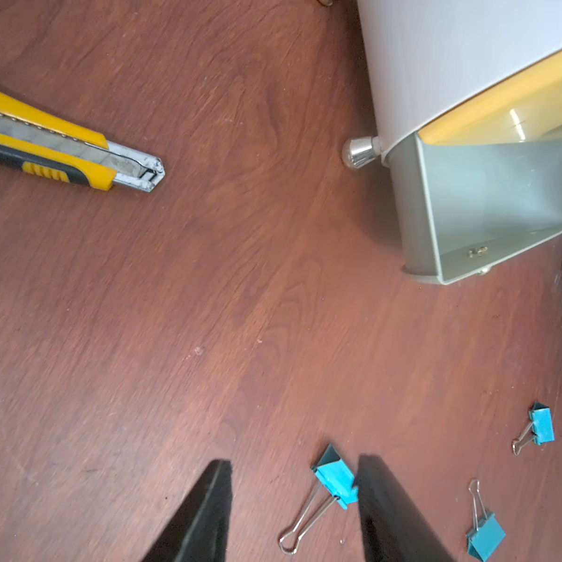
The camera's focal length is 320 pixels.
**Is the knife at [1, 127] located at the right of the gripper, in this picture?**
No

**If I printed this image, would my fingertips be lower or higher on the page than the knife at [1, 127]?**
Lower

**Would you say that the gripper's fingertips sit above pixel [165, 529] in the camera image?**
Yes

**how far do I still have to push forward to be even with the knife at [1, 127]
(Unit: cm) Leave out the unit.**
10.3

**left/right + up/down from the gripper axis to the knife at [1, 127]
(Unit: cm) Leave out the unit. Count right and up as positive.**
-14.1, 8.4

